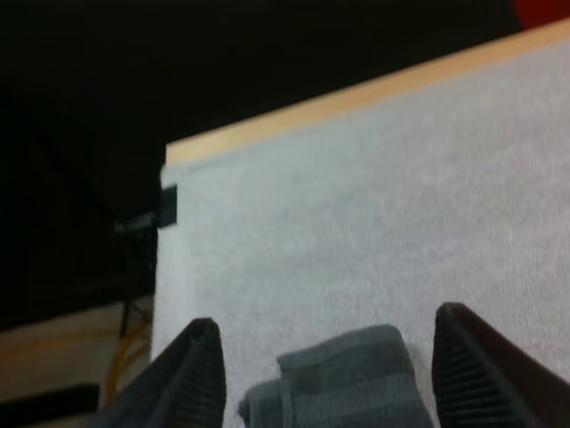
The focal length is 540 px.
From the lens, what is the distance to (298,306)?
1.796ft

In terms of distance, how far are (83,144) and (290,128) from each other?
1.757 ft

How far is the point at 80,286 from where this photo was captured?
147.1 centimetres

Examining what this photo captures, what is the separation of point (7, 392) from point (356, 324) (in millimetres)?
1400

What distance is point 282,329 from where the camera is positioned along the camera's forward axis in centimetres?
53.5

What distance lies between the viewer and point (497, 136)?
61.2 centimetres

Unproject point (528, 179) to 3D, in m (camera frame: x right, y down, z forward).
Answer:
(0.239, -0.045, 0.564)

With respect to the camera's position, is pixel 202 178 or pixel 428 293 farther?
pixel 202 178

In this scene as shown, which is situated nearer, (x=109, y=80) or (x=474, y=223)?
(x=474, y=223)

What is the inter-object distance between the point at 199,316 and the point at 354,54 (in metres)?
0.586

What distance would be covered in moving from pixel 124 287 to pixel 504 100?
115.0 cm

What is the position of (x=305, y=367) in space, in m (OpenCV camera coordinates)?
(0.008, 0.128, 0.483)

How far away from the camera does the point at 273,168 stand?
689mm

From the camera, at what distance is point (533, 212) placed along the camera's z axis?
21.15 inches

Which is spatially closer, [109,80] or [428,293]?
[428,293]

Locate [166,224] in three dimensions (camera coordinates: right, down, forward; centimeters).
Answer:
(-16.3, 0.1, 68.2)

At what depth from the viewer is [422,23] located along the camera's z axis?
92.8 cm

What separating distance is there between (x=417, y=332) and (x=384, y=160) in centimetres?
22.9

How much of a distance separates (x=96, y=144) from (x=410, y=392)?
0.851m

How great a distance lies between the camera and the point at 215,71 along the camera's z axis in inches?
38.27

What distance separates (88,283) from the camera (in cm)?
146.8
